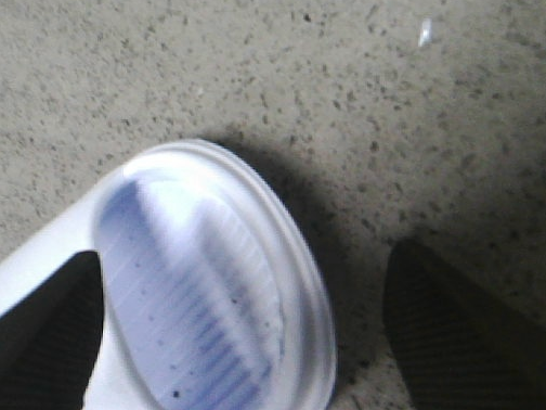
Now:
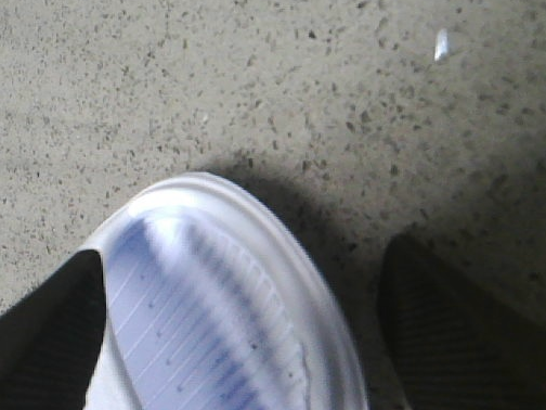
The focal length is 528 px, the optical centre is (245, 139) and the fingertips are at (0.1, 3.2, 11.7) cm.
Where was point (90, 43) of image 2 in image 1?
[92, 15]
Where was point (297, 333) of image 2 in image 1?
[276, 286]
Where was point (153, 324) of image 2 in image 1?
[139, 282]
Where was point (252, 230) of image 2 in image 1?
[243, 194]
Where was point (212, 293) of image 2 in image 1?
[198, 252]
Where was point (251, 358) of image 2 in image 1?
[231, 311]
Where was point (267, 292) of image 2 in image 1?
[249, 249]
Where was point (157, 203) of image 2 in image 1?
[151, 165]
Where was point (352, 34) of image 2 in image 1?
[344, 18]
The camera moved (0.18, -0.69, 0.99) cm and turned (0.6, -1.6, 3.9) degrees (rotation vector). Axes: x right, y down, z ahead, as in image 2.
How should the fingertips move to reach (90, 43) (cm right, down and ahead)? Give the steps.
Same point in image 1: (92, 15)
Lens distortion: small
Corrected for the turn = (92, 15) rotated by (-0.6, 1.6, -3.9) degrees = (100, 32)
Parallax in y = 32 - 43 = -11 px
Pixels from centre = 32 - 139 = -107 px
Depth = (focal length * move down - pixels from centre * move ahead) / parallax = (528 * (-0.69) - (-107) * 0.99) / (-11) = (-364.32 - (-105.93)) / (-11) = -258.39 / (-11) = 23.5 cm
Right of the camera = (x - centre x) * depth / focal length = (90 - 245) * 23.5 / 528 = -6.9 cm
Down from the camera = (y - centre y) * depth / focal length = (43 - 139) * 23.5 / 528 = -4.3 cm
From the fingertips = (right, down, depth) - fingertips = (-6.9, -4.3, 23.5) - (0.1, 3.2, 11.7) = (-7.0, -7.5, 11.8) cm
Would closing now pinch that exact spot? no
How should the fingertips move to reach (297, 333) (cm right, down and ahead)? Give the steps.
Same point in image 1: (276, 286)
Lens distortion: small
Corrected for the turn = (276, 286) rotated by (-0.6, 1.6, -3.9) degrees = (301, 289)
Parallax in y = 289 - 333 = -44 px
Pixels from centre = 289 - 139 = 150 px
Depth = (focal length * move down - pixels from centre * move ahead) / parallax = (528 * (-0.69) - 150 * 0.99) / (-44) = (-364.32 - 148.5) / (-44) = -512.82 / (-44) = 11.7 cm
Right of the camera = (x - centre x) * depth / focal length = (297 - 245) * 11.7 / 528 = 1.2 cm
Down from the camera = (y - centre y) * depth / focal length = (333 - 139) * 11.7 / 528 = 4.3 cm
From the fingertips = (right, down, depth) - fingertips = (1.2, 4.3, 11.7) - (0.1, 3.2, 11.7) = (1.1, 1.1, 0.0) cm
Would closing now pinch that exact spot? yes
